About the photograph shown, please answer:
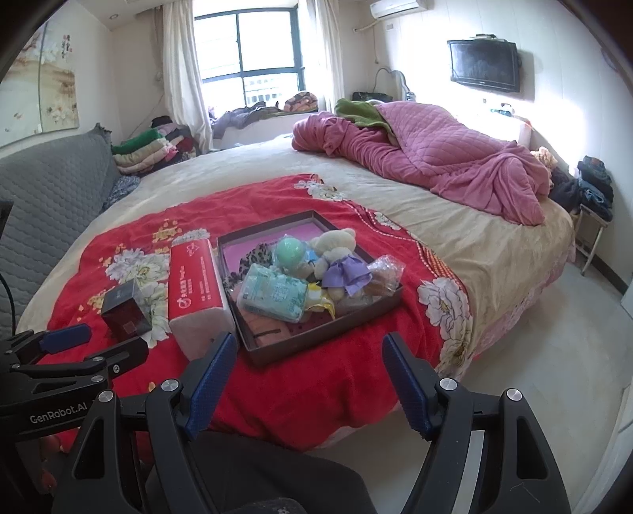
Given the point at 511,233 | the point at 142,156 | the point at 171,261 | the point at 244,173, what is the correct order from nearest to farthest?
the point at 171,261 < the point at 511,233 < the point at 244,173 < the point at 142,156

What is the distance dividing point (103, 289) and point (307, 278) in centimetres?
50.9

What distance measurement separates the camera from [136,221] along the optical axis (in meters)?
0.674

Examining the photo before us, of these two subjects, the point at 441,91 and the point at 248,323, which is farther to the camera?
the point at 441,91

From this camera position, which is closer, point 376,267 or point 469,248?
point 376,267

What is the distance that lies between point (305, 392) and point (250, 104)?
369.1 centimetres

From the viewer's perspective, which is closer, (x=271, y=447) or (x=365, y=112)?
(x=271, y=447)

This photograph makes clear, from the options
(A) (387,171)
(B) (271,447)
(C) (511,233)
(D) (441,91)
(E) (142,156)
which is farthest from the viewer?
(D) (441,91)

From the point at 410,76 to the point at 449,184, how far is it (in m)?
2.623

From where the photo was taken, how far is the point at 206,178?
104.4cm

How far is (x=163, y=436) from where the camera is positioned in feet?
0.165

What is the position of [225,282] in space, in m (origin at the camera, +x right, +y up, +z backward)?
(-0.124, -0.017, -0.334)

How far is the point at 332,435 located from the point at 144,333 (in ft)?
1.114

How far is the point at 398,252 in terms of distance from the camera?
0.437 meters

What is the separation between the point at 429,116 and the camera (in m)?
0.849

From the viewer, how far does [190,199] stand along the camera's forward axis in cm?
81.1

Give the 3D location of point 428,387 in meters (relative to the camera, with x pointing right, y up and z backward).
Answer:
(0.042, -0.042, -0.074)

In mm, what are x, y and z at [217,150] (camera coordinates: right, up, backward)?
(-1028, 1309, -2277)

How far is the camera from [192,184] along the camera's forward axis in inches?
39.09

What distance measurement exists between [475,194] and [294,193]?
556 mm

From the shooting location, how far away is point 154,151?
1.489 meters

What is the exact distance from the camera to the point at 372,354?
0.924 ft

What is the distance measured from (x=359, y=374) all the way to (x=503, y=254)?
40.2 cm
